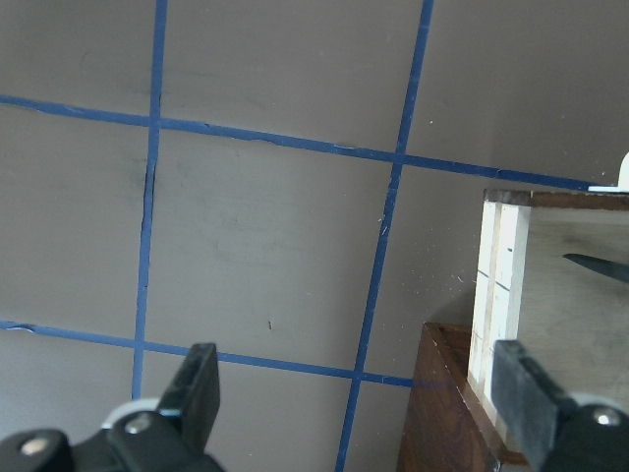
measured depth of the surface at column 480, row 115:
438 mm
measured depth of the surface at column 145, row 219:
456 mm
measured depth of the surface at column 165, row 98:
434 mm
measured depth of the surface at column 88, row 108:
436 mm
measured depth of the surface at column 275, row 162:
445 mm
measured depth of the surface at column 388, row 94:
434 mm
